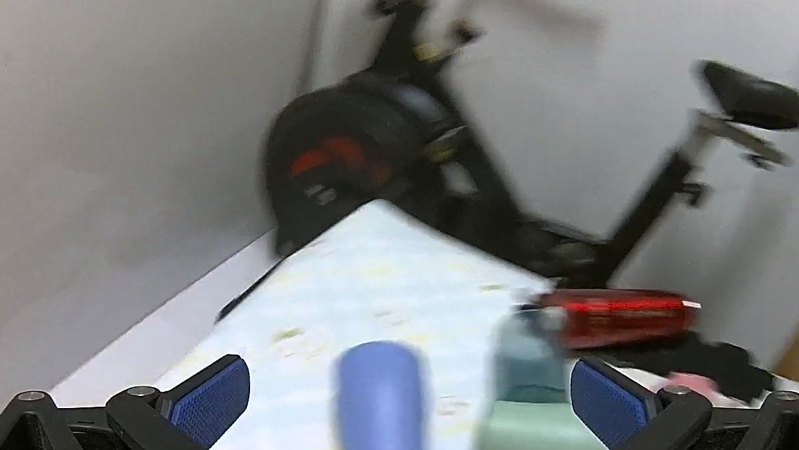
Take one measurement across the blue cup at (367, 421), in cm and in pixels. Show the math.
Physical size ≈ 6.6 cm
Opposite edges: (334, 421), (428, 421)
Apparent size = 428 - 334 = 94 px
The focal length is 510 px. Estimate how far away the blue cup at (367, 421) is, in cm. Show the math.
Depth = focal length · physical size / apparent size = 510 · 6.6 / 94 = 35.8 cm
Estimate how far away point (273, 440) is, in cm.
34.8
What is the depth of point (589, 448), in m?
0.33
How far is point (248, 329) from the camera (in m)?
0.44
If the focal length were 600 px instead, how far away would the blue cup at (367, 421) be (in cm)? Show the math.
Depth = focal length · physical size / apparent size = 600 · 6.6 / 94 = 42.1 cm
